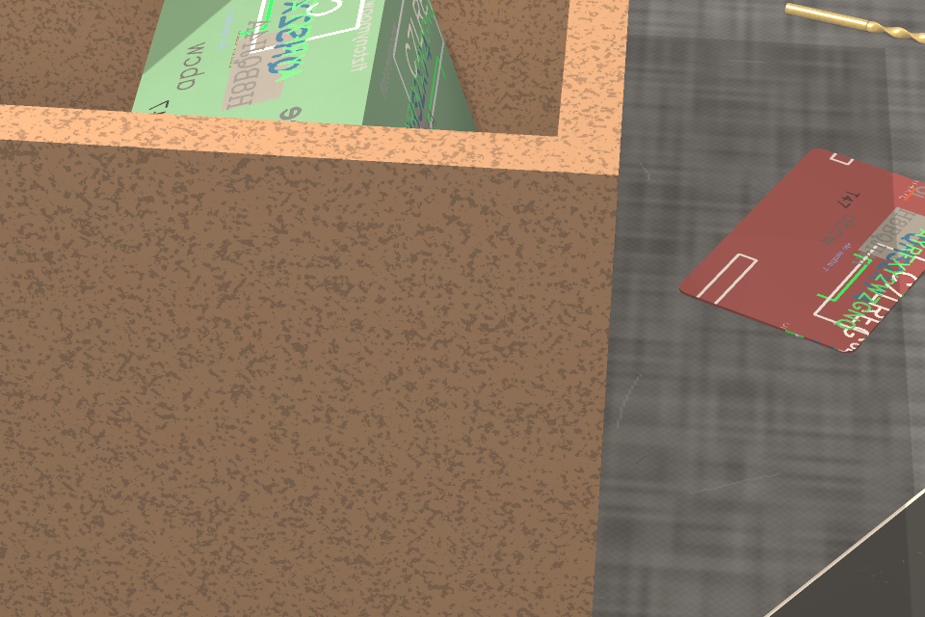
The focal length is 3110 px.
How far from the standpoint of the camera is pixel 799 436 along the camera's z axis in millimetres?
809

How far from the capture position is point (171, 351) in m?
0.634

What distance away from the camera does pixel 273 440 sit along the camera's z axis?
2.119 ft

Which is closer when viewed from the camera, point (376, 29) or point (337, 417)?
point (337, 417)

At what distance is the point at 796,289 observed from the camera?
2.823 feet

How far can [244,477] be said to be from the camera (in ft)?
2.141

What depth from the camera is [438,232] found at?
612mm

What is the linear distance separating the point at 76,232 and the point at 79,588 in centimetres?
9.5

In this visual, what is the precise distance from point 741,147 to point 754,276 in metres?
0.067

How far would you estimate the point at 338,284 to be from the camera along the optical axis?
2.038 feet

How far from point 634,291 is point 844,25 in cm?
16.0

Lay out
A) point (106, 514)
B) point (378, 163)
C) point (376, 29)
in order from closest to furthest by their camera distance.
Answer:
point (378, 163), point (106, 514), point (376, 29)

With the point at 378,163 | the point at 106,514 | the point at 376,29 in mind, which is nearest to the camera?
the point at 378,163

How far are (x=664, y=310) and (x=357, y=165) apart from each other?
0.262 metres

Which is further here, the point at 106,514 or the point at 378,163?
the point at 106,514

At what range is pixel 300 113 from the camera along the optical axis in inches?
30.17

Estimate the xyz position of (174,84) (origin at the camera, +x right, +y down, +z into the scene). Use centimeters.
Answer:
(-7.4, -5.8, 79.8)

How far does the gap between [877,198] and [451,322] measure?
0.987 feet

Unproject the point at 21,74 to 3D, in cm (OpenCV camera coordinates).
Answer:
(-12.7, -6.7, 89.3)

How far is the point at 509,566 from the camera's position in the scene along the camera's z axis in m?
0.662

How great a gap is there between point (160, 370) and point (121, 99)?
0.887 feet

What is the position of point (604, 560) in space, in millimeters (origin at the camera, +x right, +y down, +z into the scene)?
(35, 62, 768)

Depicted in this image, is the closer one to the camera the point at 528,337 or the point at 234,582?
the point at 528,337
